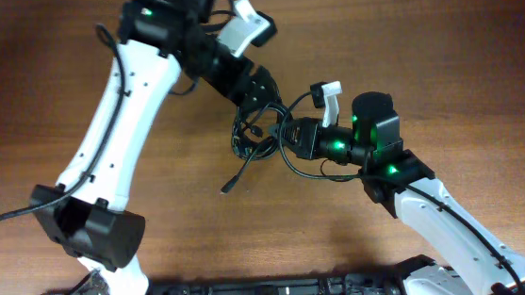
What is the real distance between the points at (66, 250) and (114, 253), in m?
0.09
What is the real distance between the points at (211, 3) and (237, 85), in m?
0.12
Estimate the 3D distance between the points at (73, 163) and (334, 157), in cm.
41.2
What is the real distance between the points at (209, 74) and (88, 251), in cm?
27.6
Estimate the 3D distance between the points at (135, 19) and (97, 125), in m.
0.12
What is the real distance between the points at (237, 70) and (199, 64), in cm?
5.8
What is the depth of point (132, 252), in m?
0.51
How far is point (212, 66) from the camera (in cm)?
59.3
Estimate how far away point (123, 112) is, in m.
0.45
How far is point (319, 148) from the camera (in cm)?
70.2
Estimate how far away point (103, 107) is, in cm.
45.5
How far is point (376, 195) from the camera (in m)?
0.61
